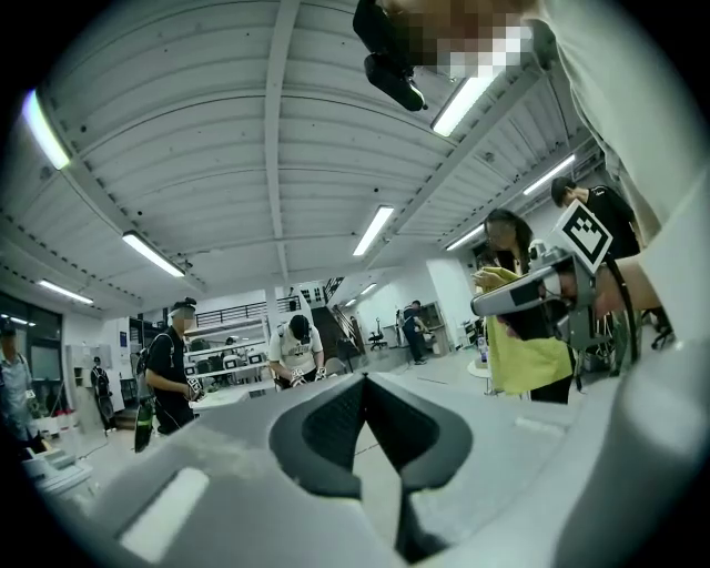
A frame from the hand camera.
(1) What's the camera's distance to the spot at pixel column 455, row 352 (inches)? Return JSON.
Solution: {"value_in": 122.0}
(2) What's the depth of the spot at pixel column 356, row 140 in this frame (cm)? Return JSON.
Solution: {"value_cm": 131.0}
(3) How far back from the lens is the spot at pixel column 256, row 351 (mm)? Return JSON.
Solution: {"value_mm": 2621}
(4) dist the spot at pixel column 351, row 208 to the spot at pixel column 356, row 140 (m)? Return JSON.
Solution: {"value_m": 0.980}
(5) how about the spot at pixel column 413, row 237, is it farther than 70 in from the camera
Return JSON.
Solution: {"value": true}
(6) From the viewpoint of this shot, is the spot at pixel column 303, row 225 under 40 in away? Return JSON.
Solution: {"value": false}
